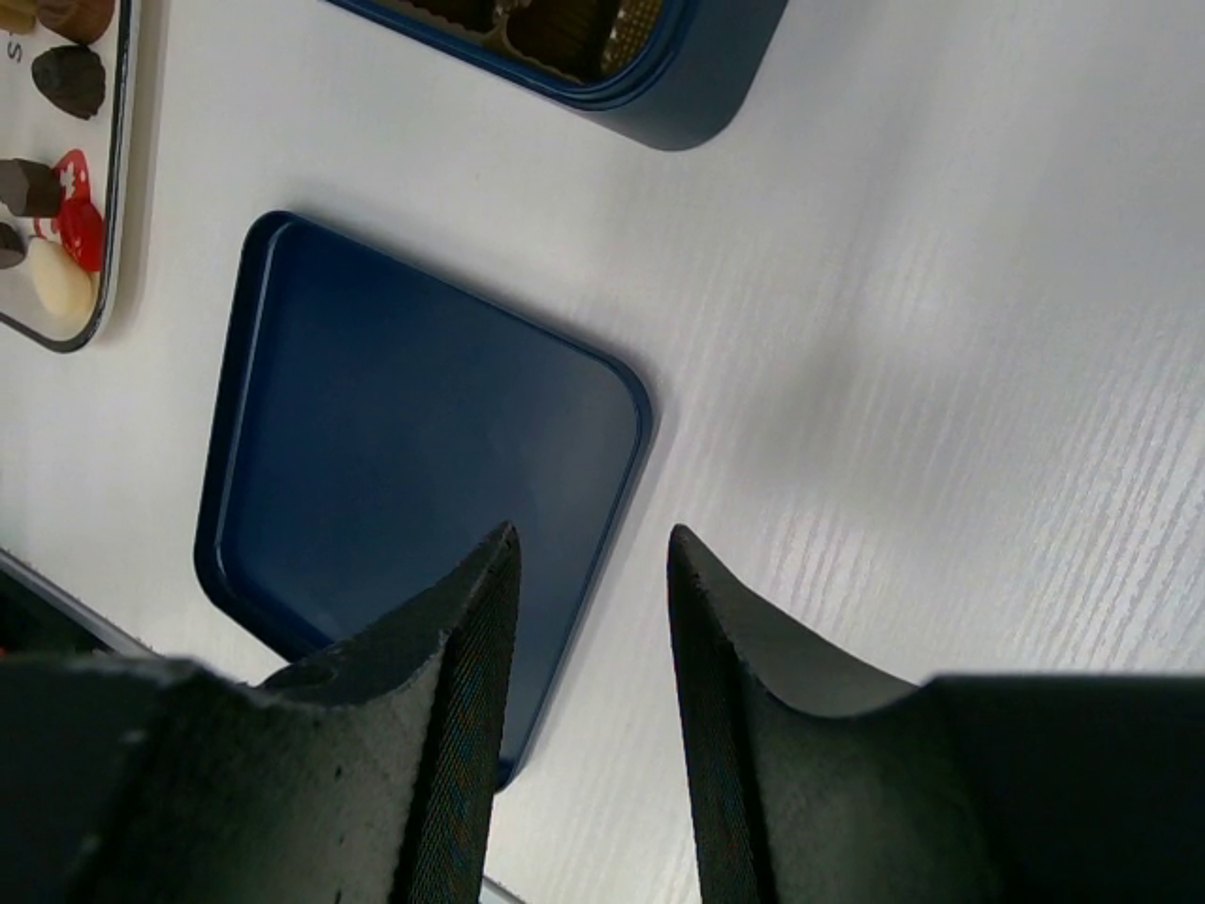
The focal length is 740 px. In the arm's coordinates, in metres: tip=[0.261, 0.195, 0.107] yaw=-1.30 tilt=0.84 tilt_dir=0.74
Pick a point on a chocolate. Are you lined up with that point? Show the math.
Chocolate: pixel (68, 74)
Going straight down, the gripper lands at: (729, 470)
Offset right in the picture: about -0.291 m
Offset up in the picture: about 0.152 m
Picture right, in the arm's axes = (cos(yaw), sin(yaw)) = (cos(-1.30), sin(-1.30)) = (0.267, -0.964)
Picture up, in the arm's axes = (-sin(yaw), cos(yaw)) = (0.964, 0.267)
Move = offset right * picture right + offset up * picture up = -0.291 * (0.267, -0.964) + 0.152 * (0.964, 0.267) = (0.069, 0.321) m
New position = tip + move = (0.261, 0.195) + (0.069, 0.321) = (0.330, 0.516) m
Distance to move = sqrt(0.069^2 + 0.321^2) = 0.328 m
Lined up (within 0.02 m)? 0.328 >= 0.02, so no
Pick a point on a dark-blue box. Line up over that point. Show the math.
Dark-blue box: pixel (659, 70)
Going straight down, the gripper lands at: (729, 470)
Offset right in the picture: about -0.001 m
Offset up in the picture: about 0.101 m
Picture right, in the arm's axes = (cos(yaw), sin(yaw)) = (cos(-1.30), sin(-1.30)) = (0.267, -0.964)
Picture up, in the arm's axes = (-sin(yaw), cos(yaw)) = (0.964, 0.267)
Move = offset right * picture right + offset up * picture up = -0.001 * (0.267, -0.964) + 0.101 * (0.964, 0.267) = (0.097, 0.028) m
New position = tip + move = (0.261, 0.195) + (0.097, 0.028) = (0.358, 0.223) m
Distance to move = sqrt(0.097^2 + 0.028^2) = 0.101 m
Lined up to begin with (within 0.02 m)? 0.101 >= 0.02, so no
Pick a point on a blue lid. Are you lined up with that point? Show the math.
Blue lid: pixel (396, 415)
Going straight down, the gripper lands at: (729, 470)
Offset right in the picture: about -0.132 m
Offset up in the picture: about 0.011 m
Picture right, in the arm's axes = (cos(yaw), sin(yaw)) = (cos(-1.30), sin(-1.30)) = (0.267, -0.964)
Picture up, in the arm's axes = (-sin(yaw), cos(yaw)) = (0.964, 0.267)
Move = offset right * picture right + offset up * picture up = -0.132 * (0.267, -0.964) + 0.011 * (0.964, 0.267) = (-0.025, 0.130) m
New position = tip + move = (0.261, 0.195) + (-0.025, 0.130) = (0.236, 0.325) m
Distance to move = sqrt((-0.025)^2 + 0.130^2) = 0.132 m
Lined up (within 0.02 m)? 0.132 >= 0.02, so no
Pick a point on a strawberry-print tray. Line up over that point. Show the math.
Strawberry-print tray: pixel (85, 149)
Going straight down, the gripper lands at: (729, 470)
Offset right in the picture: about -0.305 m
Offset up in the picture: about 0.126 m
Picture right, in the arm's axes = (cos(yaw), sin(yaw)) = (cos(-1.30), sin(-1.30)) = (0.267, -0.964)
Picture up, in the arm's axes = (-sin(yaw), cos(yaw)) = (0.964, 0.267)
Move = offset right * picture right + offset up * picture up = -0.305 * (0.267, -0.964) + 0.126 * (0.964, 0.267) = (0.040, 0.328) m
New position = tip + move = (0.261, 0.195) + (0.040, 0.328) = (0.301, 0.523) m
Distance to move = sqrt(0.040^2 + 0.328^2) = 0.330 m
Lined up to begin with (within 0.02 m)? 0.330 >= 0.02, so no
